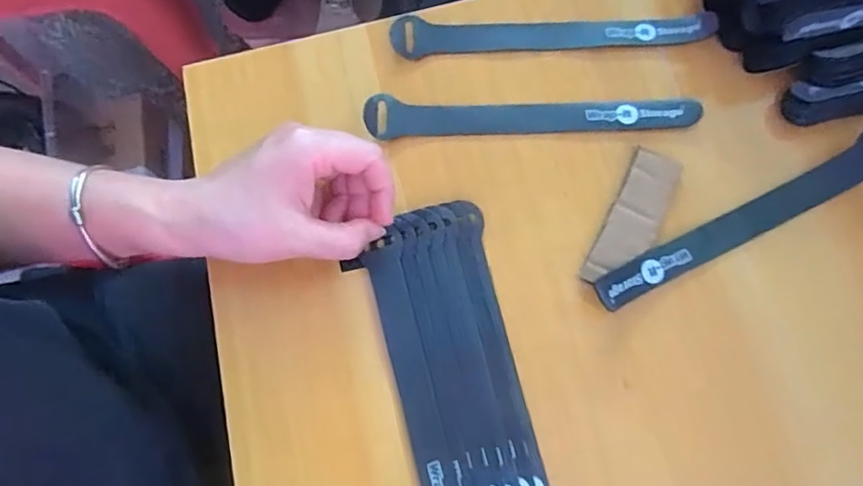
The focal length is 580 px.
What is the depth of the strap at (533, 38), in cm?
36.8
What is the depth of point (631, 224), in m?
0.328
